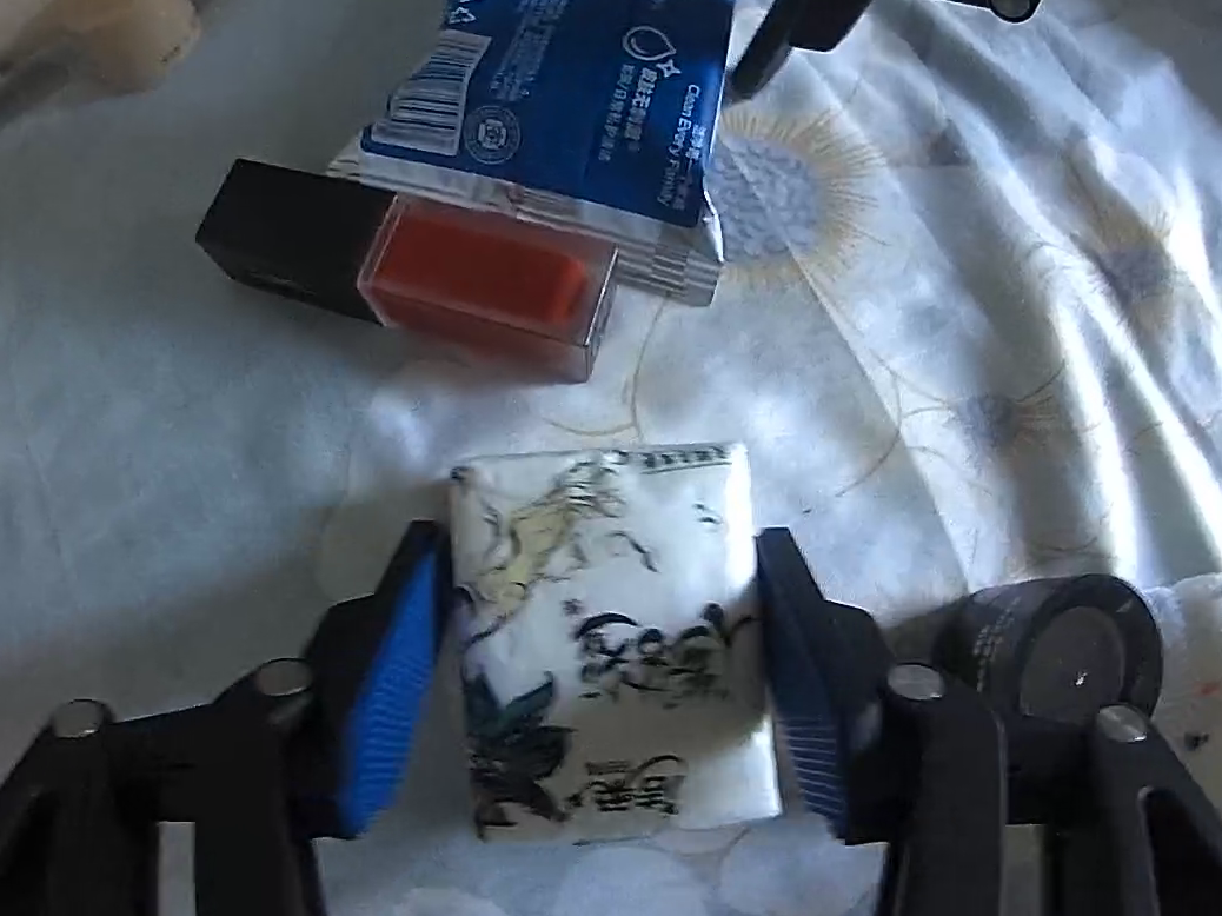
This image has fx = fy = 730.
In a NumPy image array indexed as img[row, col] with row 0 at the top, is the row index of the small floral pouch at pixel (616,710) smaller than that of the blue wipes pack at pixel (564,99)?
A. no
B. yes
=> A
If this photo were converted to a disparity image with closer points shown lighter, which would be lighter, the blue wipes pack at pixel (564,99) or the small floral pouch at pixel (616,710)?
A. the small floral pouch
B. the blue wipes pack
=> A
